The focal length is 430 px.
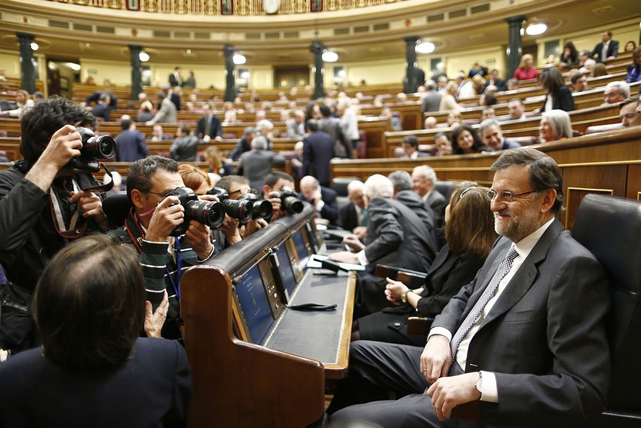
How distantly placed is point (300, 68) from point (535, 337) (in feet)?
51.3

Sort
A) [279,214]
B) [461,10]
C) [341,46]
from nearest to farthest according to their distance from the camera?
[279,214]
[461,10]
[341,46]

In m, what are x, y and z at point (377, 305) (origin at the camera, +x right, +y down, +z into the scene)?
(0.34, 0.54, 2.56)

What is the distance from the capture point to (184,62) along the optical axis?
15.0 metres

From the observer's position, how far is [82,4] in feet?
37.8

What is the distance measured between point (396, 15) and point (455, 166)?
8.60 meters

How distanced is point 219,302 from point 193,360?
0.19 metres

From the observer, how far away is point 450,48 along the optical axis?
13000mm

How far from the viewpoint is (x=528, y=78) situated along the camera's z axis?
863 cm

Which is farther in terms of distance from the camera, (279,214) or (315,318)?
(279,214)

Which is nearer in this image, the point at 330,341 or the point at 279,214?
the point at 330,341

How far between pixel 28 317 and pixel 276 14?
12774 millimetres

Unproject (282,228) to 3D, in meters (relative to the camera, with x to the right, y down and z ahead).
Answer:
(-0.19, 0.07, 2.11)

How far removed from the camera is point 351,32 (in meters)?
12.2

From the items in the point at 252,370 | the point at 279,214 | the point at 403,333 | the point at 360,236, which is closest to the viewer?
the point at 252,370

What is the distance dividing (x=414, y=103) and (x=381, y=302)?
21.2 ft

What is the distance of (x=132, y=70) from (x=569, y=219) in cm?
1288

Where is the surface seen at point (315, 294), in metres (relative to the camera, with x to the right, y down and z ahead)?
(-0.02, 0.39, 2.06)

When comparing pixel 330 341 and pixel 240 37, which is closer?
pixel 330 341

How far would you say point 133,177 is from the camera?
1.42 metres

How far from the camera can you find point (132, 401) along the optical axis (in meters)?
0.81

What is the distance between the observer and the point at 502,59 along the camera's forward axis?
12.7m

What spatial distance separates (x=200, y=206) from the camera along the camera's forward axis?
4.25 ft
